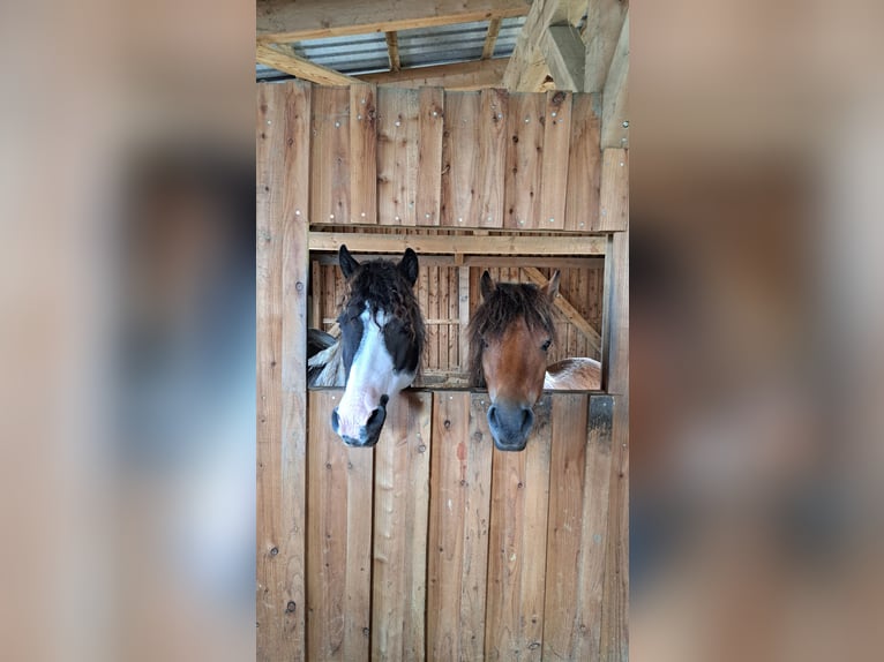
What's the overall length of the wooden beam at pixel (459,243)? (Unit: centimeters) Just the number.
Answer: 118
Estimate depth: the wooden beam at pixel (459,243). (Unit: centimeters) Just the number.
Answer: 203
